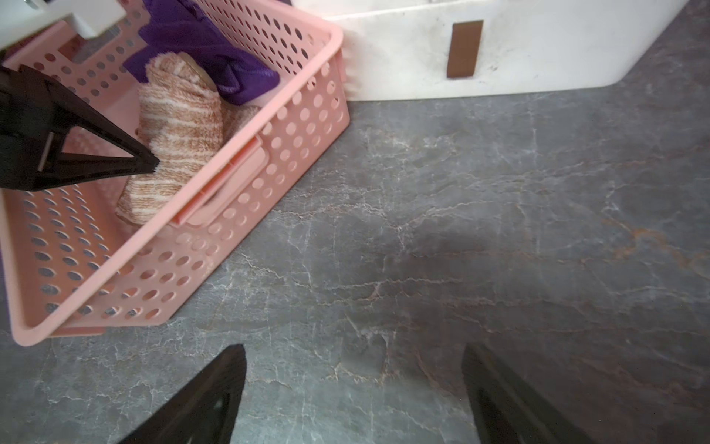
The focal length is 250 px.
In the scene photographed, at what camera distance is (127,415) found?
188mm

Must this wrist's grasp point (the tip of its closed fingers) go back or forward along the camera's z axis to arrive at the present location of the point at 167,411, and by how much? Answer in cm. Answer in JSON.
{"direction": "back", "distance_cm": 3.2}

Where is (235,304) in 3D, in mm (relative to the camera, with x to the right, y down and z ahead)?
(-94, 65, 204)

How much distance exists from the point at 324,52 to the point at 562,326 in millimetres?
227

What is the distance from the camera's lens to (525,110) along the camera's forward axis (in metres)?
0.215

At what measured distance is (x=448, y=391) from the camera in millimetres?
153

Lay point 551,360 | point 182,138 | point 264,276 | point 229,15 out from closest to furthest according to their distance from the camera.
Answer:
point 551,360 → point 264,276 → point 182,138 → point 229,15

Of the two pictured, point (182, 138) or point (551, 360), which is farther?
point (182, 138)

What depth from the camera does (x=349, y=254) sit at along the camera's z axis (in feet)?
0.655

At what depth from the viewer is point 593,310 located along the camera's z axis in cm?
15.2

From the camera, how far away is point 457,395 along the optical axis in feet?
0.496

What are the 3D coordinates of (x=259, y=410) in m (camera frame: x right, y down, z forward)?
(-0.063, 0.123, 0.171)

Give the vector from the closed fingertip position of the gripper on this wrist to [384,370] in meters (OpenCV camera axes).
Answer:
(0.022, 0.043, 0.069)

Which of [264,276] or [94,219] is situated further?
[94,219]

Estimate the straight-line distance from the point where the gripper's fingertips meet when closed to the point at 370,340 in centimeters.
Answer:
8.4

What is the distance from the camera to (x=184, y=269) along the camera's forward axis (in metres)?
0.195

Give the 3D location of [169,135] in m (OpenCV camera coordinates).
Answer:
(-0.171, -0.074, 0.235)

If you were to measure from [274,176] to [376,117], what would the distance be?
0.374 feet

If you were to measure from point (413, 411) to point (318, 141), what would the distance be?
202 millimetres

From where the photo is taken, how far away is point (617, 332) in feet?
0.477

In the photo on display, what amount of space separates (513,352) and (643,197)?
136 mm

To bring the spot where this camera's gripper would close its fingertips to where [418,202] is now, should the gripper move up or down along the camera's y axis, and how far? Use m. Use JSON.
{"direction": "up", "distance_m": 0.063}

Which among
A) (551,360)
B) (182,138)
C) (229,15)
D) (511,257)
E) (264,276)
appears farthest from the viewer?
(229,15)

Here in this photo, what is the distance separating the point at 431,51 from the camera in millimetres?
202

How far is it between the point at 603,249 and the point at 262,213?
0.830 feet

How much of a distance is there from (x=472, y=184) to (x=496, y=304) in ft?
0.282

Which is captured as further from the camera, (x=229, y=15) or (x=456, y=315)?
(x=229, y=15)
